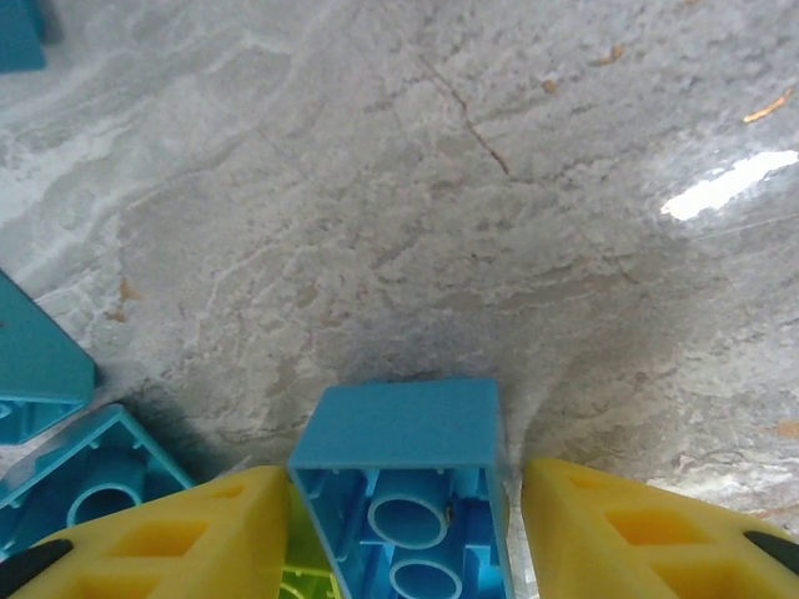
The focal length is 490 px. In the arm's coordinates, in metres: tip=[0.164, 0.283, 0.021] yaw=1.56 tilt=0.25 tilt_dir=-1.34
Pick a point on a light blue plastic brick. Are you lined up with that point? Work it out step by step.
Light blue plastic brick: at (397, 464)
Going straight down, the gripper lands at: (406, 484)
Error right in the image ~ 0.003 m
Error up in the image ~ 0.023 m
Image right, in the arm's axes = (cos(yaw), sin(yaw)) = (cos(1.56), sin(1.56)) = (0.011, 1.000)
Image up, in the arm's axes = (-sin(yaw), cos(yaw)) = (-1.000, 0.011)
Move = error right * image right + error up * image up = 0.003 * (0.011, 1.000) + 0.023 * (-1.000, 0.011) = (-0.023, 0.003) m
Goal = tip + move = (0.164, 0.283) + (-0.023, 0.003) = (0.141, 0.286) m
Length of the move = sqrt((-0.023)**2 + 0.003**2) = 0.023 m
Lined up (within 0.02 m)? 0.023 >= 0.02, so no
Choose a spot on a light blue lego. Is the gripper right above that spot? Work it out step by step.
Light blue lego: at (45, 371)
Going straight down, the gripper lands at: (406, 484)
Error right in the image ~ -0.074 m
Error up in the image ~ 0.018 m
Image right, in the arm's axes = (cos(yaw), sin(yaw)) = (cos(1.56), sin(1.56)) = (0.011, 1.000)
Image up, in the arm's axes = (-sin(yaw), cos(yaw)) = (-1.000, 0.011)
Move = error right * image right + error up * image up = -0.074 * (0.011, 1.000) + 0.018 * (-1.000, 0.011) = (-0.019, -0.074) m
Goal = tip + move = (0.164, 0.283) + (-0.019, -0.074) = (0.145, 0.209) m
Length of the move = sqrt((-0.019)**2 + (-0.074)**2) = 0.076 m
Lined up (within 0.02 m)? 0.076 >= 0.02, so no
